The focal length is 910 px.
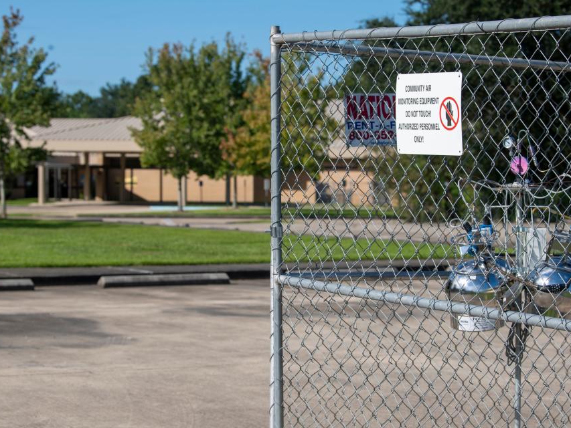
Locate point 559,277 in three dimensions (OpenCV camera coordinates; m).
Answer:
(1.31, 0.30, 4.33)

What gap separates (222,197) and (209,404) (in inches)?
2082

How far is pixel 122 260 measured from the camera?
655 inches

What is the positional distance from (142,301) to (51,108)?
24140mm

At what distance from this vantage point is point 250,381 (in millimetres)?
7510

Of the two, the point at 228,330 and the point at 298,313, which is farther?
the point at 228,330

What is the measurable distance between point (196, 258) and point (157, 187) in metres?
42.5

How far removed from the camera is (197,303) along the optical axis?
12384mm

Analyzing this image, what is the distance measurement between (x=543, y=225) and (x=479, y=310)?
2.28m

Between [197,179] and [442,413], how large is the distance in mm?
41569

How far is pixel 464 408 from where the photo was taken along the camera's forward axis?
6.74 meters

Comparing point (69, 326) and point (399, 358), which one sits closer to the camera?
point (399, 358)

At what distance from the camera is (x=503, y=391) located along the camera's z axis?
4.89 metres

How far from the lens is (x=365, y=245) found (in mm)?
20316

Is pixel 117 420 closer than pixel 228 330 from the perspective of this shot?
Yes

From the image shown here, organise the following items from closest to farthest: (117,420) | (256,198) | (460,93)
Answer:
(460,93), (117,420), (256,198)

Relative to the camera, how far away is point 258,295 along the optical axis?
43.9 feet

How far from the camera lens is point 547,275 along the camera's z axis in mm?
4347

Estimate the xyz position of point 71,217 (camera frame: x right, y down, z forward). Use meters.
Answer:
(-8.44, 0.15, 35.94)

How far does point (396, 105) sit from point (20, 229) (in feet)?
78.8

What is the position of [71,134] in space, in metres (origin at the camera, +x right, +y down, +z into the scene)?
(-13.00, -4.86, 55.19)

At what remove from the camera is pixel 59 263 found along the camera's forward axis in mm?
15974

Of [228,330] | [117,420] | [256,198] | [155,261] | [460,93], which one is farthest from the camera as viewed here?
[256,198]
